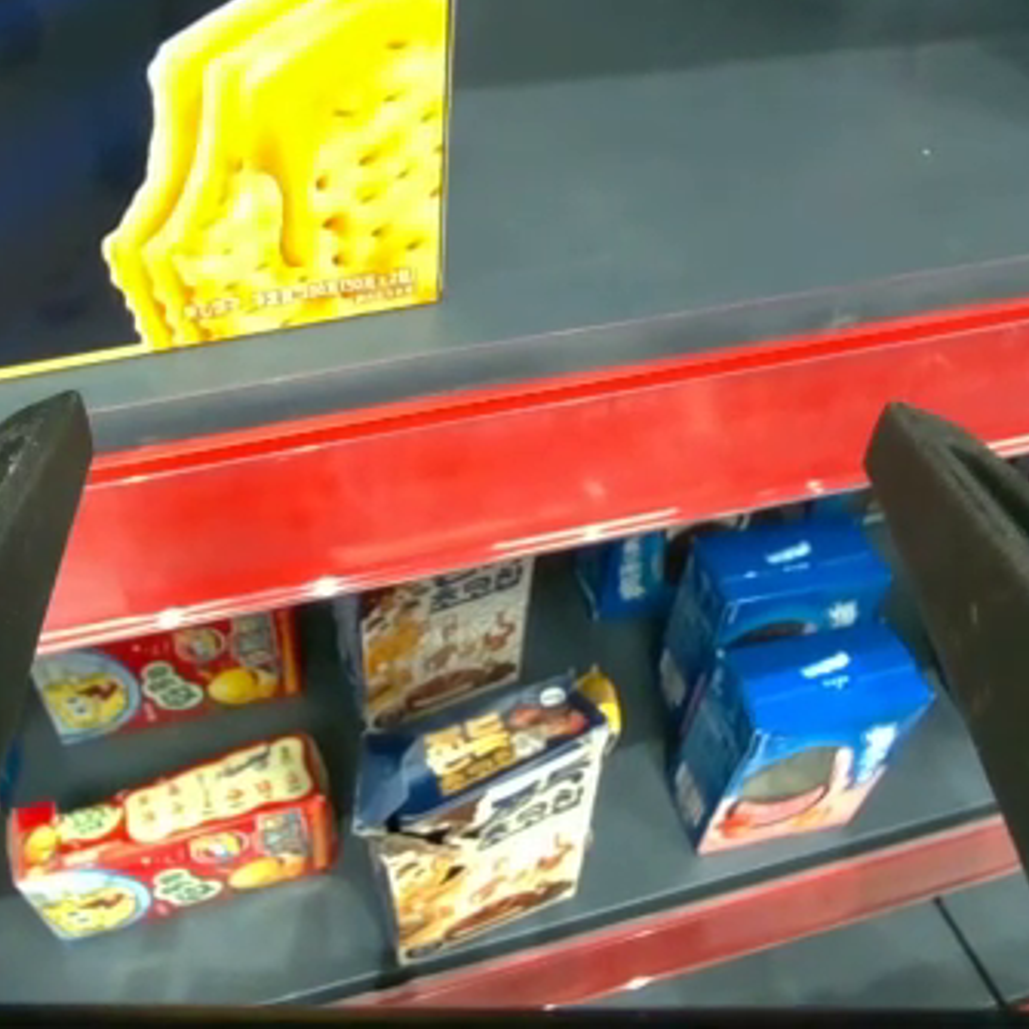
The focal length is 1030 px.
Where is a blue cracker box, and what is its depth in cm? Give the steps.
Location: (812, 701)
Edge pixels: (673, 759), (926, 709)
Size in the image = sqrt((926 - 673)^2 + (759 - 709)^2) = 258 px
Physical size ≈ 13.0 cm
Depth = focal length * physical size / size in the image = 1030 * 13.0 / 258 = 51.9 cm
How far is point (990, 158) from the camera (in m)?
0.275
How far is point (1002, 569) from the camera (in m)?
0.102
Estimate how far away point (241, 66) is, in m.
0.181
